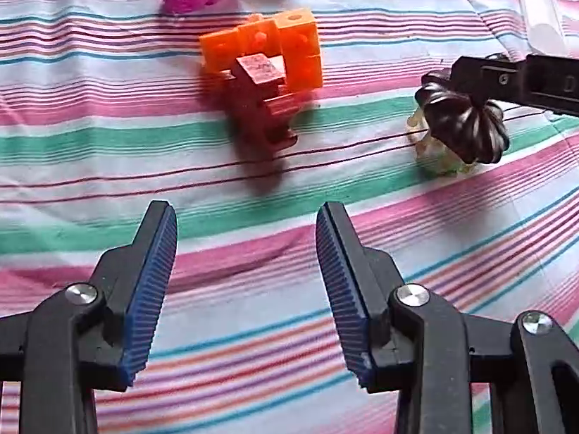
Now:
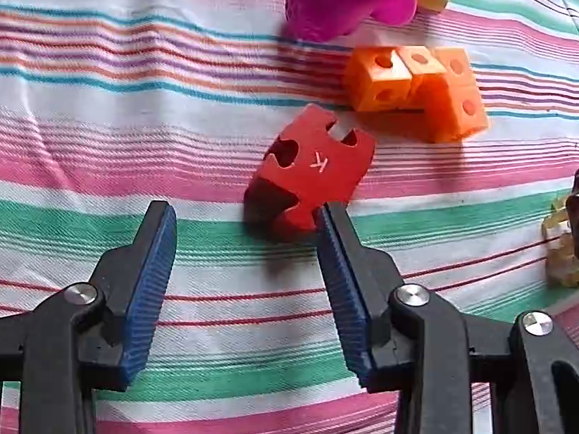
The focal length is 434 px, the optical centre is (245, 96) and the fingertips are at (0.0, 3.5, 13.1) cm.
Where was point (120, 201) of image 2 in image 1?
[57, 126]
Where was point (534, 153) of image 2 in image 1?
[393, 69]
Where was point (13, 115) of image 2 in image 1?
out of view
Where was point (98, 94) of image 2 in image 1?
[37, 66]
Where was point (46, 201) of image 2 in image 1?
[9, 132]
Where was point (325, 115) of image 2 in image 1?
[196, 59]
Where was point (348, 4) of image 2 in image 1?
out of view
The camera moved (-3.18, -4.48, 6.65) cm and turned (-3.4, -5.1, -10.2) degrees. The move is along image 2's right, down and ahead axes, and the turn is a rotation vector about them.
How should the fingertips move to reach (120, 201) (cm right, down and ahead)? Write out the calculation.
Same point in image 1: (57, 126)
Lens distortion: significant, but it mostly cancels in the depth
With the camera's turn undone = (57, 126) rotated by (3.4, 5.1, 10.2) degrees = (101, 70)
Parallax in y = 70 − 201 = -131 px
Pixels from centre = 70 − 96 = -26 px
Depth = (focal length × move down − pixels from centre × move ahead) ÷ parallax = (434 × (-4.48) − (-26) × 6.65) ÷ (-131) = (-1944.32 − (-172.9)) ÷ (-131) = -1771.42 ÷ (-131) = 13.5 cm
Right of the camera ≈ -4.1 cm
Down from the camera ≈ 3.4 cm
Offset = (right, down, depth) − fingertips = (-4.1, 3.4, 13.5) − (0.0, 3.5, 13.1) = (-4.1, -0.1, 0.4) cm
If I closed now, would that point be between the fingertips? maybe
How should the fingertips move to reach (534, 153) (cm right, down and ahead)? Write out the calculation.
Same point in image 1: (393, 69)
Lens distortion: too large to triangulate
Depth by eye ≈ 19.6 cm
Right of the camera ≈ 15.6 cm
Down from the camera ≈ 3.1 cm
Offset = (right, down, depth) − fingertips = (15.6, 3.1, 19.6) − (0.0, 3.5, 13.1) = (15.6, -0.4, 6.5) cm
If I closed now, would that point be between the fingertips? no
